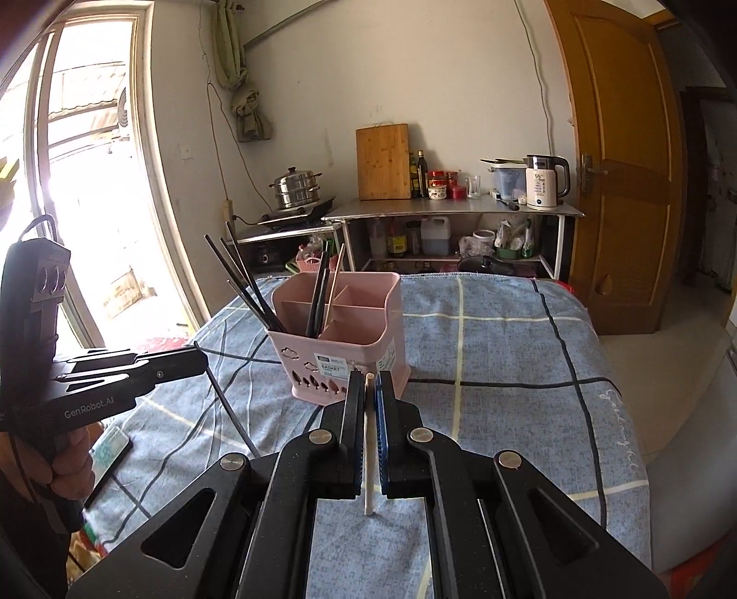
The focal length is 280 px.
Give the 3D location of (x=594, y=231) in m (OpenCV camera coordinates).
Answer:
(1.112, -0.377, 1.009)

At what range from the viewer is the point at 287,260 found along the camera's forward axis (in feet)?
5.256

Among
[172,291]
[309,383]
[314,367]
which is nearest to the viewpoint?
[314,367]

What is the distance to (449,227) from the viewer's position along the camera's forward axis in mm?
1473

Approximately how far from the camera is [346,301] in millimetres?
349

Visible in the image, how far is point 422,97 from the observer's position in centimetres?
123.1

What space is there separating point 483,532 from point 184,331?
2.409m

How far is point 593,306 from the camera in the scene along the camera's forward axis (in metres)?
1.193

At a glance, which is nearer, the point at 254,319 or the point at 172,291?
the point at 254,319

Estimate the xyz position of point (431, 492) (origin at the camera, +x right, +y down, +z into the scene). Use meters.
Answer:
(0.018, 0.050, 0.065)

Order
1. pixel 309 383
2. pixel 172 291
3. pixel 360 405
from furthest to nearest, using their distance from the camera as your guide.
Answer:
pixel 172 291 → pixel 309 383 → pixel 360 405

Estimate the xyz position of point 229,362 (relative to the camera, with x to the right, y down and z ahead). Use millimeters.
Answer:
(-239, 93, 449)

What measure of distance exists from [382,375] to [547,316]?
431 millimetres

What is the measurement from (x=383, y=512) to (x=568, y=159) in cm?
180.2

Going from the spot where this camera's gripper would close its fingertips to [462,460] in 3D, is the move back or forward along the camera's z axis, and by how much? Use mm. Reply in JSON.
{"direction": "back", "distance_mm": 64}

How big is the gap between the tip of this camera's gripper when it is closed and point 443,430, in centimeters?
19.5

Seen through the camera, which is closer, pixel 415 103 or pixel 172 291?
pixel 415 103

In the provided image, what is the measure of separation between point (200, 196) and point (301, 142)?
717 mm

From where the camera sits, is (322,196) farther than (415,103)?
Yes

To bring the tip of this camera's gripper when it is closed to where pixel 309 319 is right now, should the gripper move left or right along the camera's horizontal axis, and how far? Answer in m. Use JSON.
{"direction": "left", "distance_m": 0.056}

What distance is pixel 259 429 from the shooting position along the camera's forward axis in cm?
32.0

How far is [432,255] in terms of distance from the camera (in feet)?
5.122

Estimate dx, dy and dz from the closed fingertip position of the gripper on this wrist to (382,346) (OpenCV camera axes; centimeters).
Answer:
(1.5, 0.0, 14.9)

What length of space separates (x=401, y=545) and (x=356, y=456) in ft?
0.639

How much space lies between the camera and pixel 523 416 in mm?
272

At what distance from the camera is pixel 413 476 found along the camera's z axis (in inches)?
2.60

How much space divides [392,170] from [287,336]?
1413mm
